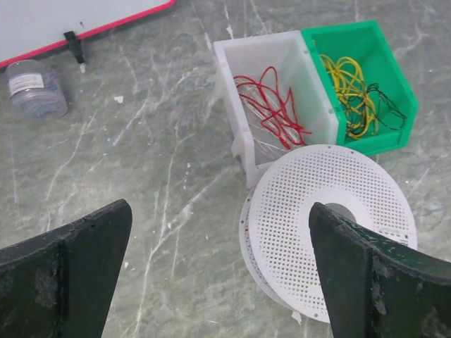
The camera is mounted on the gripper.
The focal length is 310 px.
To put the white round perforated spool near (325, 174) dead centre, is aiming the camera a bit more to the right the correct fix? yes
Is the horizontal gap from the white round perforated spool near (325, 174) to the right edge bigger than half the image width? no
